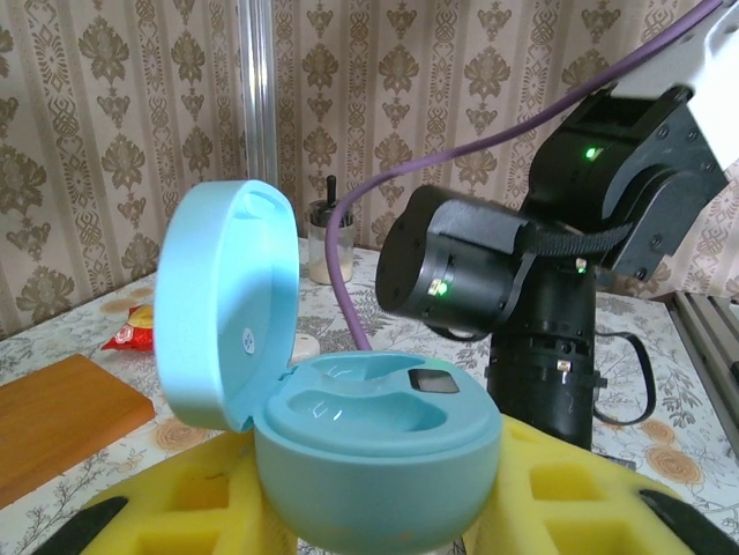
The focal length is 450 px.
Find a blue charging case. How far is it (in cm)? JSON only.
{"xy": [378, 444], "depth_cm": 5.5}
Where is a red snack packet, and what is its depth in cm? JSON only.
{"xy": [134, 335], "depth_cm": 46.0}
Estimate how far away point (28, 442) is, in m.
0.330
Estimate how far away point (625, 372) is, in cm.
47.6
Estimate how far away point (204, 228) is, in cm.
5.9
